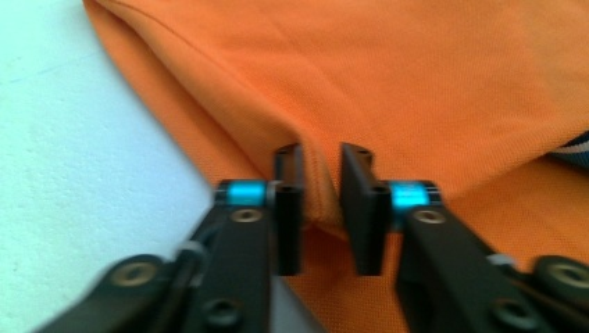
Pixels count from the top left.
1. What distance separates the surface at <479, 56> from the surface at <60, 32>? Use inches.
About 9.2 in
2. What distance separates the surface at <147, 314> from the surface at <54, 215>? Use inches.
About 3.6 in
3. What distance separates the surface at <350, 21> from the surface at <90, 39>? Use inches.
About 5.9 in
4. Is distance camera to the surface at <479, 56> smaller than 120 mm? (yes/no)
No
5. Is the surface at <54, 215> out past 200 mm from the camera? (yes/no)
No
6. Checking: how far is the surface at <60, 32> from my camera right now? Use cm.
About 17.5 cm
